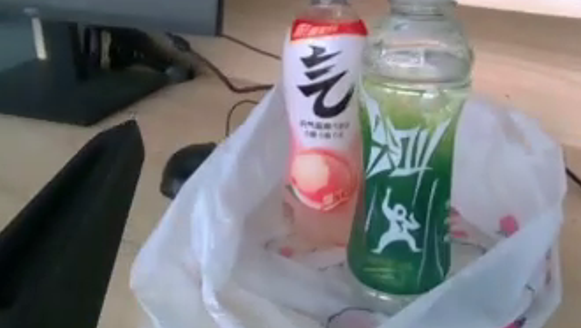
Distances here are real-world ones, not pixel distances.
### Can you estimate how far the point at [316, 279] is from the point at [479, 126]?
8.5 inches

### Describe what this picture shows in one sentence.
Two drink bottles, one with a green label and one with a pink and white label, stand in a white plastic bag on a desk, with a black mouse and the base of a monitor behind them.

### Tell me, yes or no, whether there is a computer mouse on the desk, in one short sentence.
Yes, there is a black computer mouse on the desk.

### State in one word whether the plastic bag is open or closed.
Open

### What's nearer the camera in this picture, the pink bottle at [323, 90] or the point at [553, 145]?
the pink bottle at [323, 90]

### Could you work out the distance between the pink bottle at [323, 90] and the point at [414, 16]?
3.8 inches

